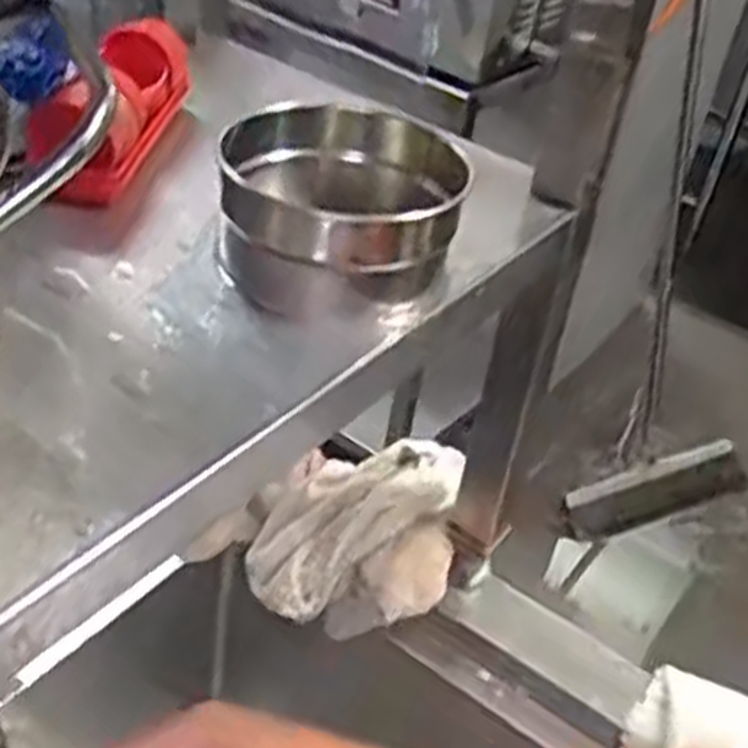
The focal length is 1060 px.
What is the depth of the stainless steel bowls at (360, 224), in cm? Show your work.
Opposite edges: (218, 177), (473, 177)
Actual size ≈ 11.2 cm
Size in the image = 473 - 218 = 255 px
Depth = focal length * actual size / size in the image = 1060 * 11.2 / 255 = 46.6 cm
